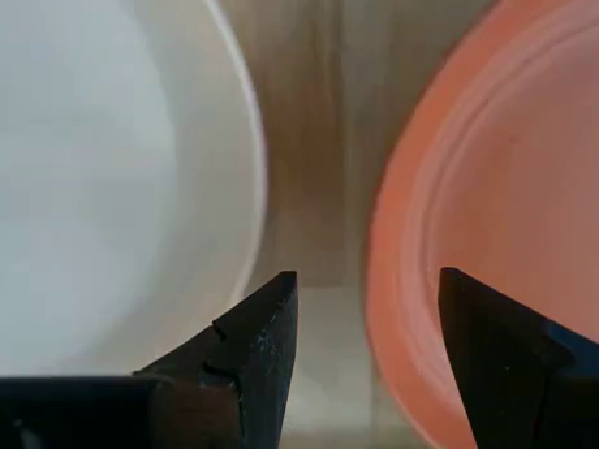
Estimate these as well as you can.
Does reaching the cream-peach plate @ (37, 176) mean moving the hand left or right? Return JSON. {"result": "left"}
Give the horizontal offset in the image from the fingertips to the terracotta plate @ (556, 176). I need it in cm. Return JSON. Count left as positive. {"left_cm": -6.5}
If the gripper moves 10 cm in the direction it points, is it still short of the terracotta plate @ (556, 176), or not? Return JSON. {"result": false}
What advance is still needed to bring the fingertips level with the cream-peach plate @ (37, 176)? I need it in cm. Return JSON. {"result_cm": 3.5}
